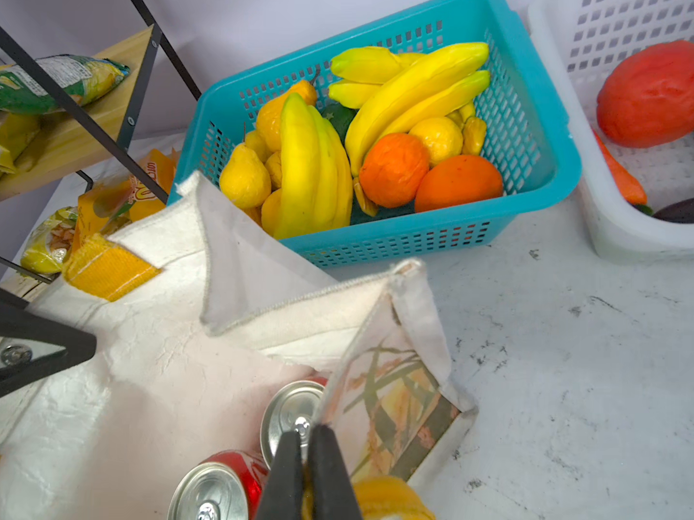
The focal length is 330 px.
Should the gripper translate right or left in the image frame to decrease separation from the carrot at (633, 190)? Answer: right
Which side should the gripper move toward to decrease its distance from the orange toy fruit at (395, 168)? Answer: right
To reach the teal basket at (530, 147), does the orange toy fruit at (395, 168) need to go left or right, judging by the image? Answer: right
fingertips past the orange toy fruit at (395, 168) after moving the gripper 34 centimetres forward? (Y/N) Answer: Y
